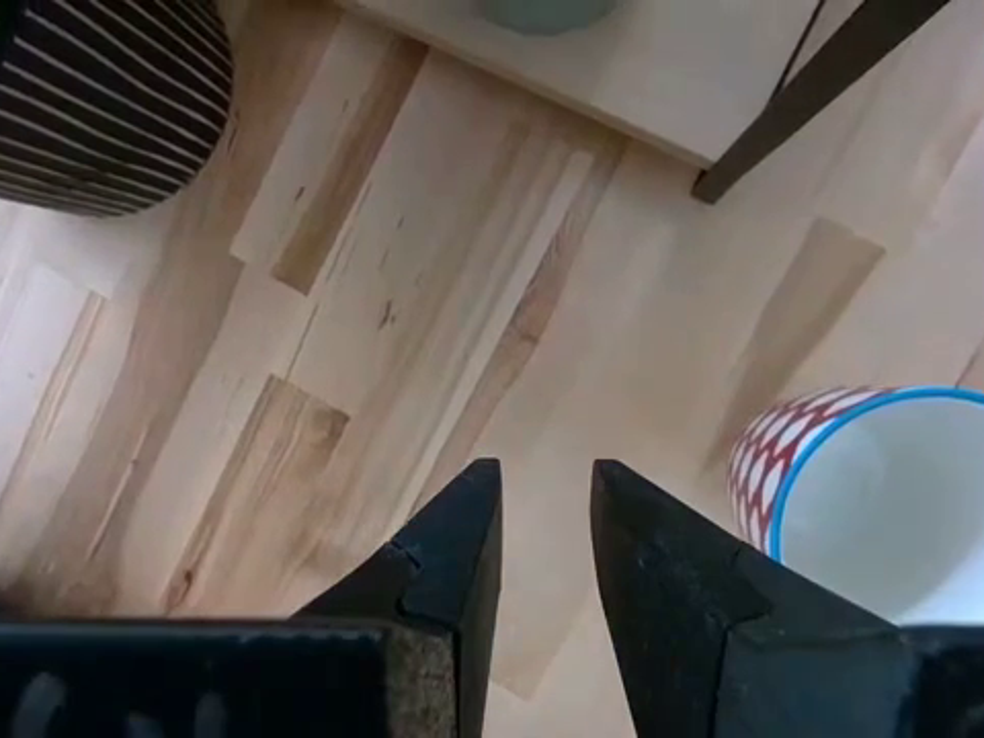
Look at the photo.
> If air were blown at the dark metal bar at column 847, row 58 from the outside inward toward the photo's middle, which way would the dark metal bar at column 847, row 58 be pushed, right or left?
left
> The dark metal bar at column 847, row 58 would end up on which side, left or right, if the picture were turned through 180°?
left
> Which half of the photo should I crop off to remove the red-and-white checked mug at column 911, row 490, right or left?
right
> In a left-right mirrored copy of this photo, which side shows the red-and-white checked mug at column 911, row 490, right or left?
left
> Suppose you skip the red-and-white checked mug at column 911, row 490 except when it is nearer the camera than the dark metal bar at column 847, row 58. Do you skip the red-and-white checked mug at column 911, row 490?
yes
